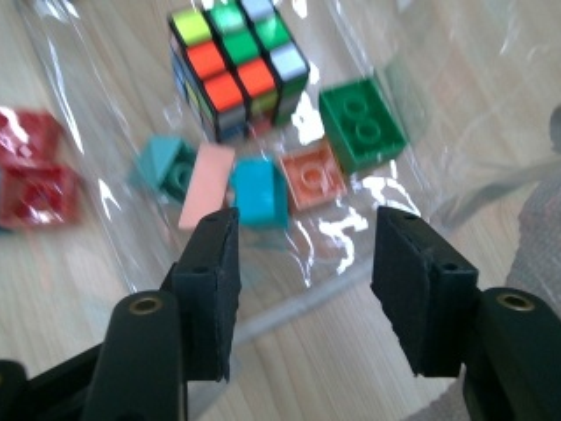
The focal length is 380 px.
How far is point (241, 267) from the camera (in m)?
0.22
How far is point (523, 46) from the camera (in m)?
0.29
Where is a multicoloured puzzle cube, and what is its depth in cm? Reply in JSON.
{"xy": [239, 62], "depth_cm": 18.6}
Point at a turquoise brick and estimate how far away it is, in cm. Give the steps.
Location: (256, 179)
Endpoints: (258, 158), (261, 226)
Apparent size = sqrt((261 - 258)^2 + (226 - 158)^2) = 68 px
Actual size ≈ 3.7 cm
Distance = focal length * actual size / apparent size = 380 * 3.7 / 68 = 20.7 cm
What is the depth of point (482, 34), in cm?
28.7
